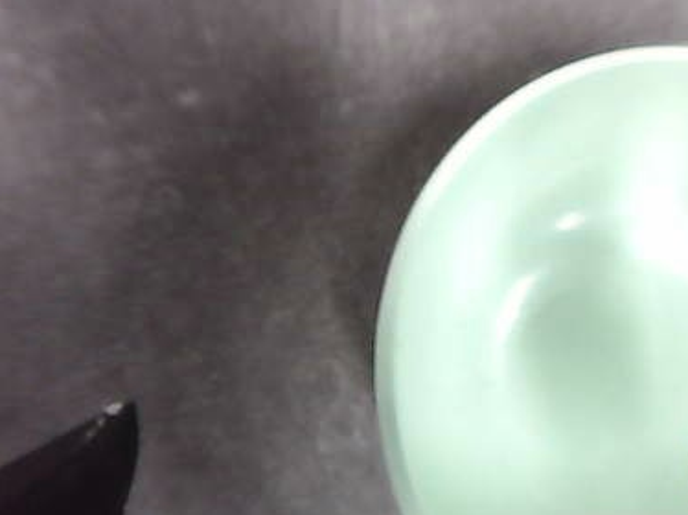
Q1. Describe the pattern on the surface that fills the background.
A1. Mottled, cloudy grey-brown

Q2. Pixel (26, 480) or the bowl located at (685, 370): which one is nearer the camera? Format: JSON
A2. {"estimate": "pixel (26, 480)"}

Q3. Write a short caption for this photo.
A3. Pale green bowl on a mottled surface

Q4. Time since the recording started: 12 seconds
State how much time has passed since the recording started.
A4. 12 seconds

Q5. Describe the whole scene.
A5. A shiny pale green bowl sits on a mottled grey-brown surface, partly cut off by the right edge of the photo. A dark, pointed tip, probably part of the gripper, pokes in at the lower left. The rest of the surface in view is bare.

